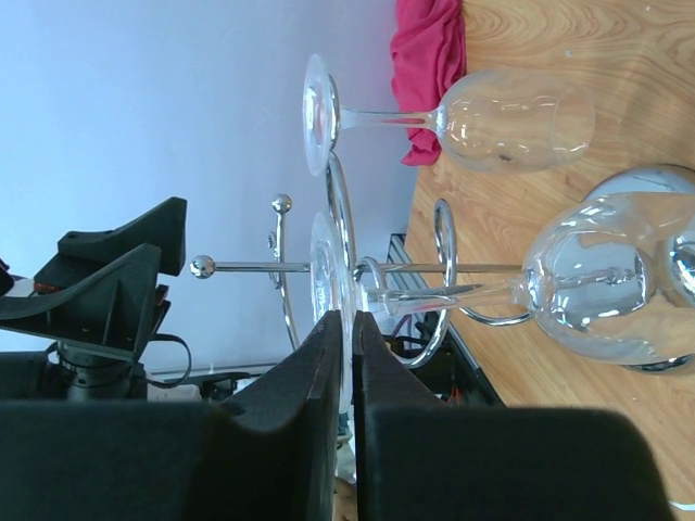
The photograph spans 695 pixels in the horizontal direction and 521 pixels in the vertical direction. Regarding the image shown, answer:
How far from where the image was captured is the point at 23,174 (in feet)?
2.241

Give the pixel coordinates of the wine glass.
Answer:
[585,288]

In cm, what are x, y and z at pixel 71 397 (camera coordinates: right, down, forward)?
(-22.8, 11.3, 39.4)

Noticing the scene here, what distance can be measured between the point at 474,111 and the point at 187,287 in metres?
0.671

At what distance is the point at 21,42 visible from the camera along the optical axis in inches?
23.78

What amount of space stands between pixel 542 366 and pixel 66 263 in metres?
0.436

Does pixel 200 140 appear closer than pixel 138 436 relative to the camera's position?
No

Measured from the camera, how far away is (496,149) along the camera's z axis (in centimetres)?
28.9

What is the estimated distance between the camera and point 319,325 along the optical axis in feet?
0.412

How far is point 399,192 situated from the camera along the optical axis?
0.825 m

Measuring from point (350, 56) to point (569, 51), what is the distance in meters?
0.370

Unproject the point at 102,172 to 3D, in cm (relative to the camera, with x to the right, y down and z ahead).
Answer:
(-36.2, -13.2, 70.5)

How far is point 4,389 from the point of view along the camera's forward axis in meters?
0.371

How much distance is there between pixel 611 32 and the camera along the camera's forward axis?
0.351 m

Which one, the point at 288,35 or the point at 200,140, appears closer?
the point at 288,35

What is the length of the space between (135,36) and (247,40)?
0.474 ft

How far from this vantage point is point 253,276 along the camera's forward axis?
850 millimetres

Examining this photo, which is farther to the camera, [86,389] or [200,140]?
[200,140]
